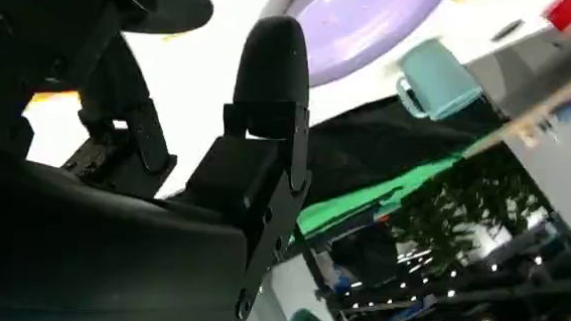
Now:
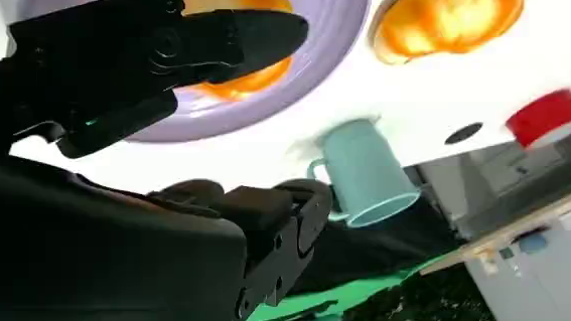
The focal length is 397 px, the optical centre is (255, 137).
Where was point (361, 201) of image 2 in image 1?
[439, 101]
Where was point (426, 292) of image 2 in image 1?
[467, 175]
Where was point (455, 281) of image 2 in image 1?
[495, 160]
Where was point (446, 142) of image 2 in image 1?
[492, 39]
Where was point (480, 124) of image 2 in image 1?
[520, 20]
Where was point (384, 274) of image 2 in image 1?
[442, 158]
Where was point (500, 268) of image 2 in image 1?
[539, 139]
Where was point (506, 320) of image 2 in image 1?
[547, 185]
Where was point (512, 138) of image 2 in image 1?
[548, 25]
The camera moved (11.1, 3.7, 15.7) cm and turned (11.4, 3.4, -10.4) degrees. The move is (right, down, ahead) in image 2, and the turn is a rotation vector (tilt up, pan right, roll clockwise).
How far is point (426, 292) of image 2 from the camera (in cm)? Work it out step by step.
Match in image 1: (467, 175)
Lens distortion: small
Without the rotation = (467, 175) rotated by (-11.4, -3.4, 10.4) degrees = (430, 292)
Parallax in x = 430 - 426 = 4 px, too small to triangulate
Depth by eye ~ 400.9 cm
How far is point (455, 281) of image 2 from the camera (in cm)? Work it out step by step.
Match in image 1: (495, 160)
Lens distortion: small
Without the rotation = (495, 160) rotated by (-11.4, -3.4, 10.4) degrees = (458, 281)
Parallax in x = 458 - 455 = 3 px, too small to triangulate
Depth by eye ~ 397.5 cm
